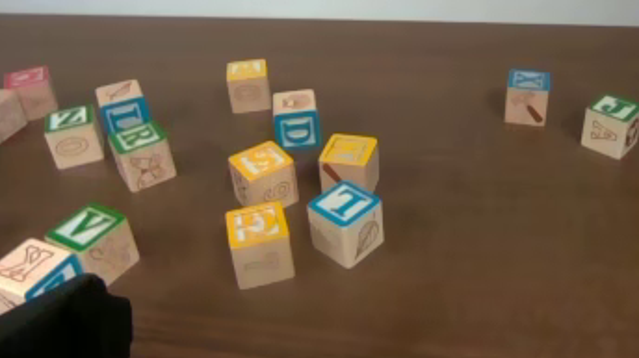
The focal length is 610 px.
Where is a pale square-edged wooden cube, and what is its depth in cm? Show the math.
Location: (257, 225)
Edges: (252, 207), (267, 282)
Size in pixels = √((267 - 252)² + (282 - 207)²) = 76 px
Actual size ≈ 4.0 cm
Distance = focal length · actual size / size in pixels = 610 · 4.0 / 76 = 32.1 cm
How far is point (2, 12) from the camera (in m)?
0.672
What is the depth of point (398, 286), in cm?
32.0
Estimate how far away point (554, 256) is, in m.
0.338
